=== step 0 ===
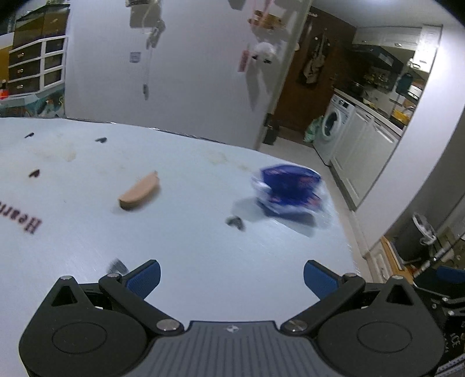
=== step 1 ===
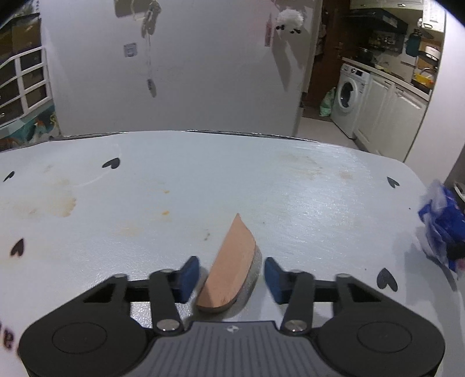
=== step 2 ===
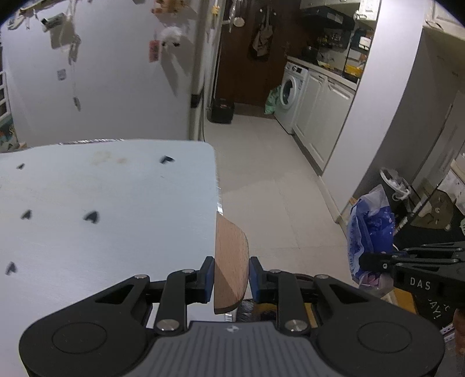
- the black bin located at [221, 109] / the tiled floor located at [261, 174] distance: 102 cm
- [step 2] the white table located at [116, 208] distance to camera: 31 cm
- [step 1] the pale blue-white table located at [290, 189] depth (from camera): 24 cm
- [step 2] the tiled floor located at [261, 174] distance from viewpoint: 172 cm
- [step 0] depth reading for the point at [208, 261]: 26 cm
